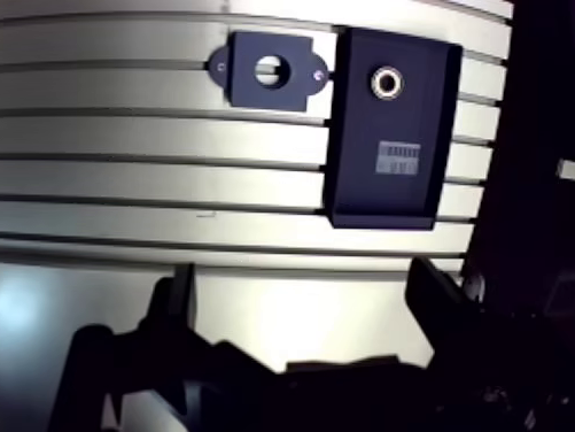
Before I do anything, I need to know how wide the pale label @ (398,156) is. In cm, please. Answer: Around 3.6 cm across.
